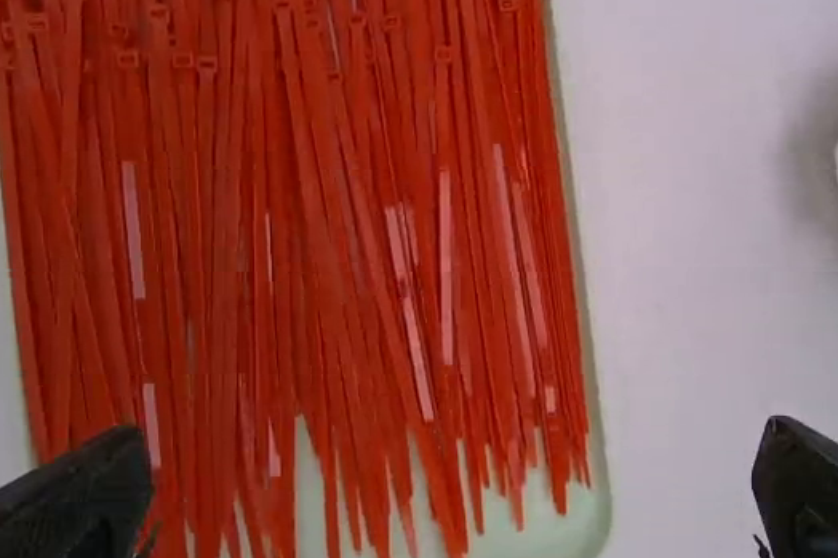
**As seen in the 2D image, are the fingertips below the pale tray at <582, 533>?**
No.

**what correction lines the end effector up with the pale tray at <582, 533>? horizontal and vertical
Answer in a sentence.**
Adjust 0.069 meters to the right and 0.217 meters down.

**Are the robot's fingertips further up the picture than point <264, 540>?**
Yes.

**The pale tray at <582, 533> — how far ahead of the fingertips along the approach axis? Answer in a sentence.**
It's 0.153 meters.

